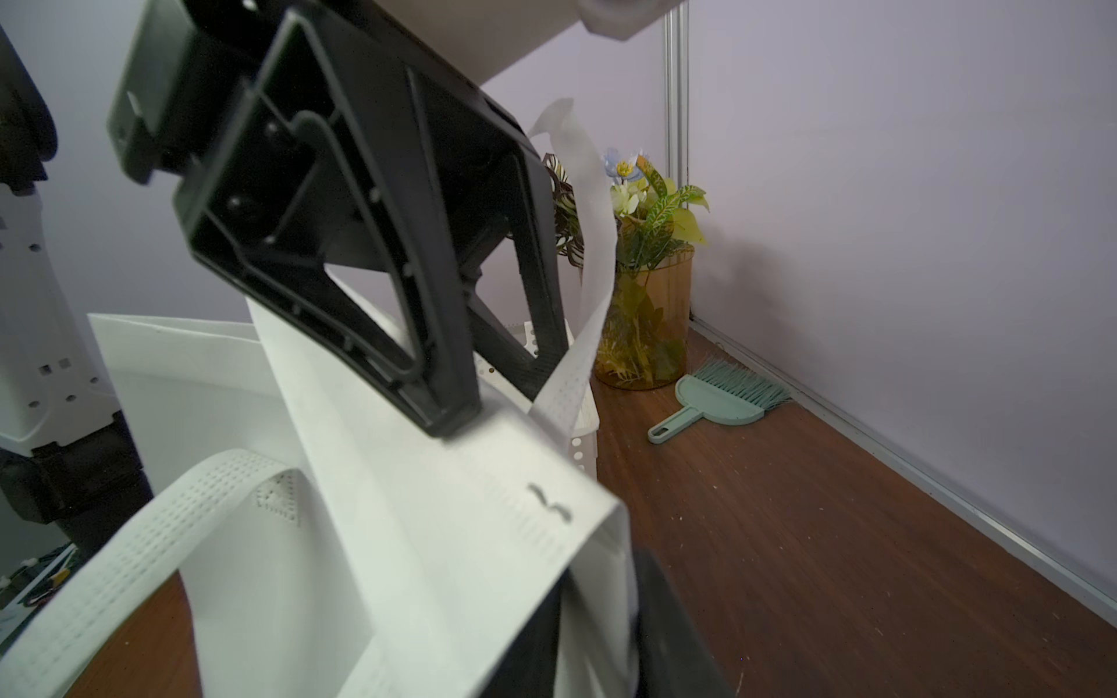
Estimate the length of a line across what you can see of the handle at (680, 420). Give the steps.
Physical size ~ 7.7 cm
Opposite edges: (649, 440), (698, 409)
Apparent size = sqrt((698 - 649)**2 + (440 - 409)**2) = 58 px
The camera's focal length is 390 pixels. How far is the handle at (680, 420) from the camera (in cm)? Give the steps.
Depth = focal length * physical size / apparent size = 390 * 7.7 / 58 = 51.8 cm
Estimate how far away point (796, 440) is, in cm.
44.9
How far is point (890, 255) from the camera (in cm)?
38.0
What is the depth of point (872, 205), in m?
0.386
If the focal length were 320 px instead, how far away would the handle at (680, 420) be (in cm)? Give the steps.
Depth = focal length * physical size / apparent size = 320 * 7.7 / 58 = 42.5 cm
